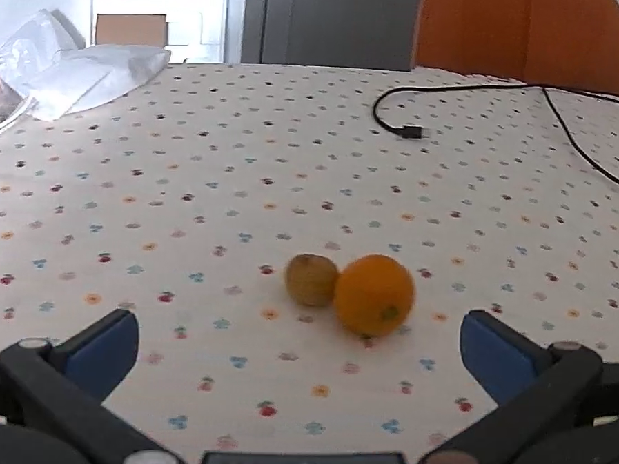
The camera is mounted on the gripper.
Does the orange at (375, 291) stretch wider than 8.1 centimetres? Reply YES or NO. NO
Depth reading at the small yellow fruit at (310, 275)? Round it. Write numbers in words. twenty-five centimetres
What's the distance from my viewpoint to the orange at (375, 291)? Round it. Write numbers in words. twenty-three centimetres
